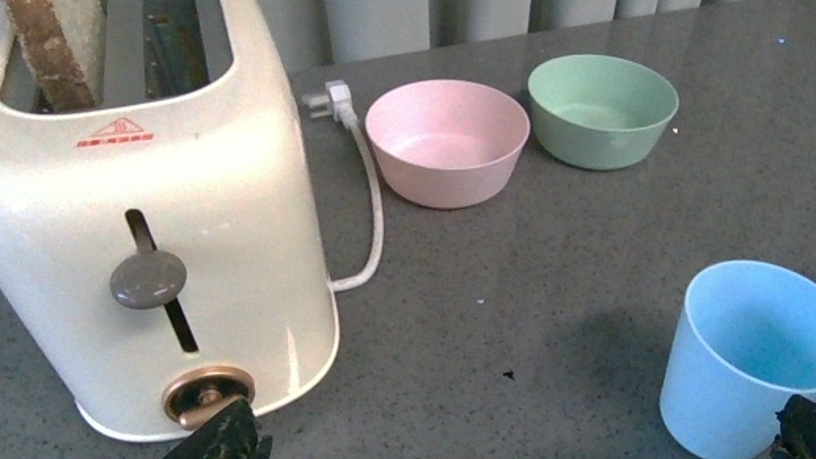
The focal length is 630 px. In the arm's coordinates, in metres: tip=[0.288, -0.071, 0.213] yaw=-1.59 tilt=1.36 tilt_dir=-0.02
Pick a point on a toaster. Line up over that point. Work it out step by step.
Toaster: at (142, 225)
Going straight down, the gripper lands: below the picture
Gap right in the picture ≈ -0.113 m
Gap up in the picture ≈ 0.110 m
Picture right, in the arm's axes = (cos(yaw), sin(yaw)) = (cos(-1.59), sin(-1.59)) = (-0.019, -1.000)
Picture up, in the arm's axes = (-sin(yaw), cos(yaw)) = (1.000, -0.019)
Move = gap right * picture right + gap up * picture up = -0.113 * (-0.019, -1.000) + 0.110 * (1.000, -0.019) = (0.112, 0.111) m
Target = tip + move = (0.288, -0.071) + (0.112, 0.111) = (0.400, 0.040) m
Distance to move = sqrt(0.112^2 + 0.111^2) = 0.158 m
Lined up already (within 0.02 m)? 0.158 >= 0.02, so no
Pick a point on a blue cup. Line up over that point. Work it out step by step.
Blue cup: at (763, 337)
Going straight down, the gripper lands: below the picture
Gap right in the picture ≈ 0.158 m
Gap up in the picture ≈ 0.154 m
Picture right, in the arm's axes = (cos(yaw), sin(yaw)) = (cos(-1.59), sin(-1.59)) = (-0.019, -1.000)
Picture up, in the arm's axes = (-sin(yaw), cos(yaw)) = (1.000, -0.019)
Move = gap right * picture right + gap up * picture up = 0.158 * (-0.019, -1.000) + 0.154 * (1.000, -0.019) = (0.151, -0.161) m
Target = tip + move = (0.288, -0.071) + (0.151, -0.161) = (0.439, -0.232) m
Distance to move = sqrt(0.151^2 + (-0.161)^2) = 0.221 m
Lined up already (within 0.02 m)? 0.221 >= 0.02, so no
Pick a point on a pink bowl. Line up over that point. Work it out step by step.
Pink bowl: at (448, 139)
Going straight down, the gripper lands: below the picture
Gap right in the picture ≈ -0.003 m
Gap up in the picture ≈ 0.381 m
Picture right, in the arm's axes = (cos(yaw), sin(yaw)) = (cos(-1.59), sin(-1.59)) = (-0.019, -1.000)
Picture up, in the arm's axes = (-sin(yaw), cos(yaw)) = (1.000, -0.019)
Move = gap right * picture right + gap up * picture up = -0.003 * (-0.019, -1.000) + 0.381 * (1.000, -0.019) = (0.381, -0.004) m
Target = tip + move = (0.288, -0.071) + (0.381, -0.004) = (0.669, -0.075) m
Distance to move = sqrt(0.381^2 + (-0.004)^2) = 0.381 m
Lined up already (within 0.02 m)? 0.381 >= 0.02, so no
